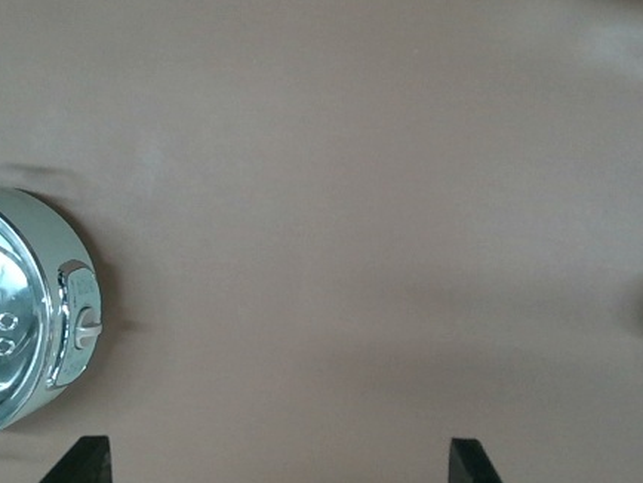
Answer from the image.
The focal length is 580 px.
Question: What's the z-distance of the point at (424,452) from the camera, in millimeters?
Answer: 645 millimeters

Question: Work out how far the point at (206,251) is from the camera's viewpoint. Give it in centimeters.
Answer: 63.0 centimeters

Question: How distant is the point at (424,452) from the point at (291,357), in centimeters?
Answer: 18.6 centimeters

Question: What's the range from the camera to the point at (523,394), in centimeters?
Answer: 64.9 centimeters

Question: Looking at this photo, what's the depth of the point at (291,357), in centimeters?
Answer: 63.7 centimeters

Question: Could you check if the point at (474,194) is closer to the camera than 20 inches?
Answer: no

